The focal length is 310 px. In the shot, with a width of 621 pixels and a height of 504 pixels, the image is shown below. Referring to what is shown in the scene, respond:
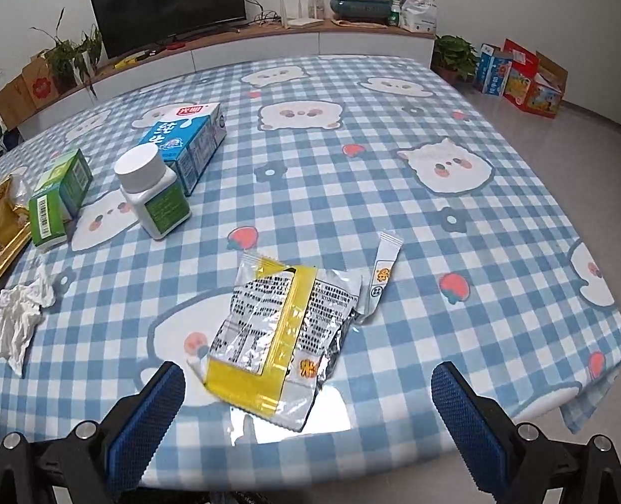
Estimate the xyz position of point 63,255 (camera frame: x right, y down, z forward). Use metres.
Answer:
(-0.243, -0.004, 0.232)

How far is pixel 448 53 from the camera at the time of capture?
128.5cm

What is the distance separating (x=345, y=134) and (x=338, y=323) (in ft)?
0.720

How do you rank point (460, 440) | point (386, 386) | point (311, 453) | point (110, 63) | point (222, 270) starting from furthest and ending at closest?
point (110, 63), point (222, 270), point (386, 386), point (311, 453), point (460, 440)

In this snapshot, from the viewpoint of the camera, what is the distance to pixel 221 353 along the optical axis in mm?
161

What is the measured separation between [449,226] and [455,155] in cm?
11.4

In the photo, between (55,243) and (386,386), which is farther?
(55,243)

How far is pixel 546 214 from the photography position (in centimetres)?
24.6

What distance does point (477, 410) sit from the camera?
7.2 cm

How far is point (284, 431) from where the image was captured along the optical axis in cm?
14.8

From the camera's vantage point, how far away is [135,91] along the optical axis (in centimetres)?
47.8

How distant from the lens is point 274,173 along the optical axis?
10.91 inches

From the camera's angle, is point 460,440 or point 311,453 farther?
point 311,453

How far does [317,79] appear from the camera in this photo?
16.56 inches

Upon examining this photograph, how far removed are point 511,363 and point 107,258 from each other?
0.323m

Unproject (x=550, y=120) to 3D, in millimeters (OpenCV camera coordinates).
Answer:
(1585, -928, 1463)

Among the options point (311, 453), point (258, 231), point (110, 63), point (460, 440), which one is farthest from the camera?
point (110, 63)

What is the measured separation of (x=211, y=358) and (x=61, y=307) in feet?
0.533

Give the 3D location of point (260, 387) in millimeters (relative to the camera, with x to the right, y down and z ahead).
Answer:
(-27, 72, 151)

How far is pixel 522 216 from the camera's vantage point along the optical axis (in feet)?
0.797

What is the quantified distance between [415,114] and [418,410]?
0.339 m

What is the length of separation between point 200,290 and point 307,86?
34.2cm
